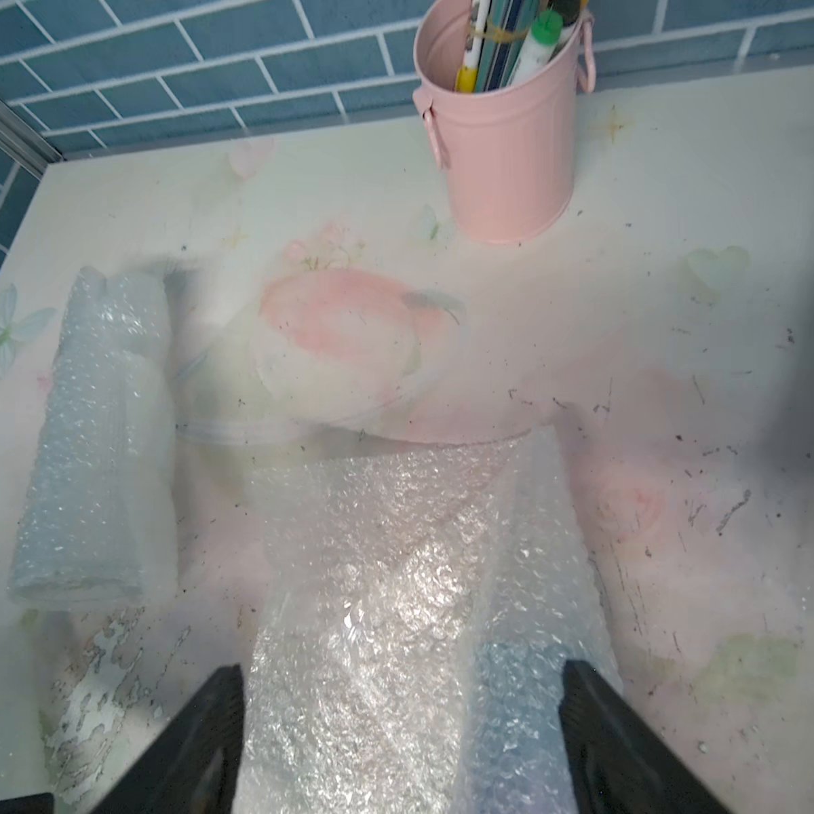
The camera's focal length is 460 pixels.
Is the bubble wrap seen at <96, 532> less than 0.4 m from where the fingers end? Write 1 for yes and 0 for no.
1
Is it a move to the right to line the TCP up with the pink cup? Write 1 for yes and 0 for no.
1
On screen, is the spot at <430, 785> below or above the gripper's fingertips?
below
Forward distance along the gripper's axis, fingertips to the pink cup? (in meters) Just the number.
0.24
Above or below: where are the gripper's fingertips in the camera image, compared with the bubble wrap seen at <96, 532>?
below
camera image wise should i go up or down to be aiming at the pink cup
up
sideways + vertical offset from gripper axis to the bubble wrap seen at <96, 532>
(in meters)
left: 0.18; down: 0.09
